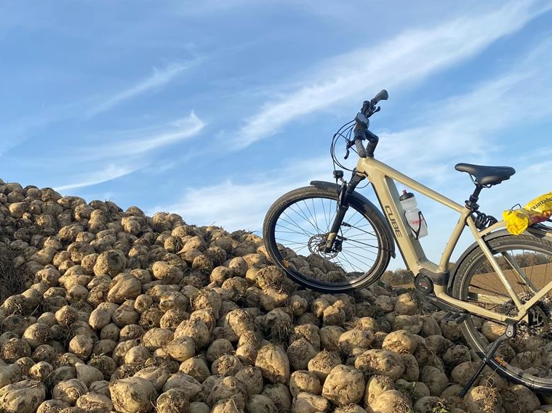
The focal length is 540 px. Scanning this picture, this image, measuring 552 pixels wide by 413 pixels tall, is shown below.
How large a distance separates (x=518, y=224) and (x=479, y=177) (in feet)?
1.77

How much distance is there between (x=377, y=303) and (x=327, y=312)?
2.25ft

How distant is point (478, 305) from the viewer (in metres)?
4.86

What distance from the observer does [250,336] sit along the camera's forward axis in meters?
4.71

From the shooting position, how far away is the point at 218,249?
6.25 m

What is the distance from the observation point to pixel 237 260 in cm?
595

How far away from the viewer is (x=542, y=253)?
15.0ft

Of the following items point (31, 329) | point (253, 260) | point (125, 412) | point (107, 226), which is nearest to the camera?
point (125, 412)

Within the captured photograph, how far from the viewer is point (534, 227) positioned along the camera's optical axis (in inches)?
180

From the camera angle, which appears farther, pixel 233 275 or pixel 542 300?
pixel 233 275

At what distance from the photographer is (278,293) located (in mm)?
5397

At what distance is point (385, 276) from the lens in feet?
36.7

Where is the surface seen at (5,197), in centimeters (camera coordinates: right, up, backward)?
(-395, 12, -779)

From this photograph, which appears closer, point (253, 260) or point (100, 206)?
point (253, 260)

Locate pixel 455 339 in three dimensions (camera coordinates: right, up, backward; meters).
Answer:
(1.76, -1.31, -5.25)

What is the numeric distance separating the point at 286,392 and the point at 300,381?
0.52 feet

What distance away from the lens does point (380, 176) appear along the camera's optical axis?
550 cm

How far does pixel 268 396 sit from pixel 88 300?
2401mm

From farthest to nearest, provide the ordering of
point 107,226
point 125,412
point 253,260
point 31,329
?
point 107,226
point 253,260
point 31,329
point 125,412

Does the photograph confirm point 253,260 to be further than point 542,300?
Yes

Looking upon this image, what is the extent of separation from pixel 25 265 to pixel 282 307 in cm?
330

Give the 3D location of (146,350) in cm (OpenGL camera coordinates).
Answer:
(-114, -128, -470)

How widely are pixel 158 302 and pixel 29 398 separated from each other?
5.20 ft
